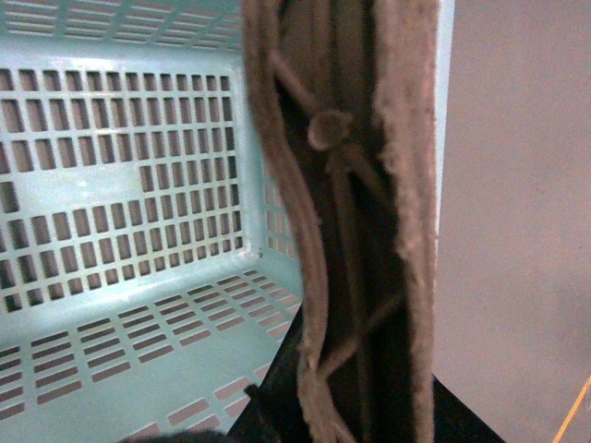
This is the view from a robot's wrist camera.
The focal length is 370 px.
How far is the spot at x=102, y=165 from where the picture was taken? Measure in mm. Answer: 291
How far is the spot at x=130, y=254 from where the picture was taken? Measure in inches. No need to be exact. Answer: 13
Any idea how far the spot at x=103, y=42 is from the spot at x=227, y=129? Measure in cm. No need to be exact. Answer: 12
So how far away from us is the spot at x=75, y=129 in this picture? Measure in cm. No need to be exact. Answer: 27
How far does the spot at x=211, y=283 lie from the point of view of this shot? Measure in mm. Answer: 353
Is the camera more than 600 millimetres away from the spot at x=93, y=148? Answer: No.
